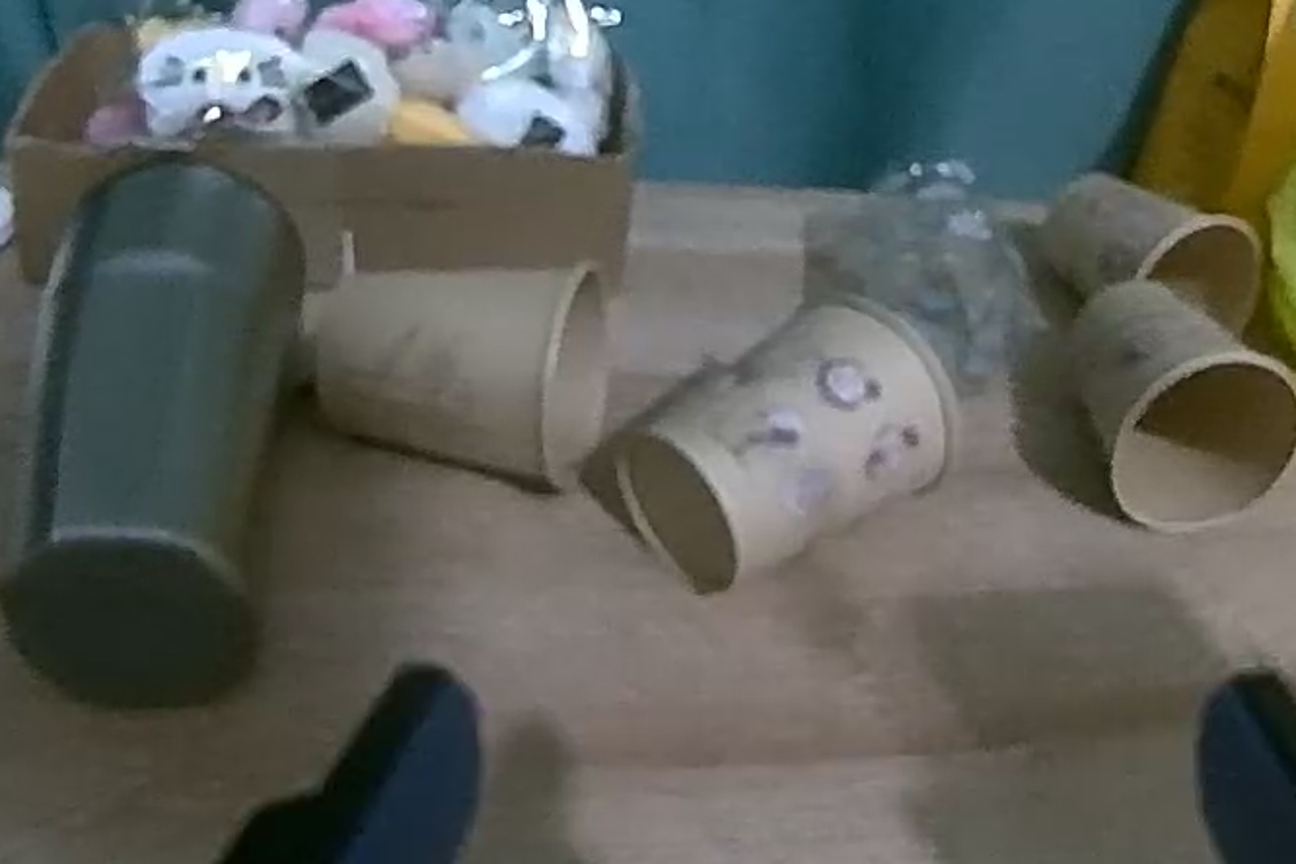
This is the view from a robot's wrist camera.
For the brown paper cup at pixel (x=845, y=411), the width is 5.7 cm.
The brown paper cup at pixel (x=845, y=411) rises 6.4 cm from the table.
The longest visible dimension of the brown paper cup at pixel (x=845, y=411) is 10.4 cm.
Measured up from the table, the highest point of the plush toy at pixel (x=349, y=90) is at 9.7 cm.
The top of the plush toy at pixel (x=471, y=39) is 9.5 cm above the table.
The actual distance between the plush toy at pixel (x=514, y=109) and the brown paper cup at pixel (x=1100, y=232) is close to 25.9 cm.
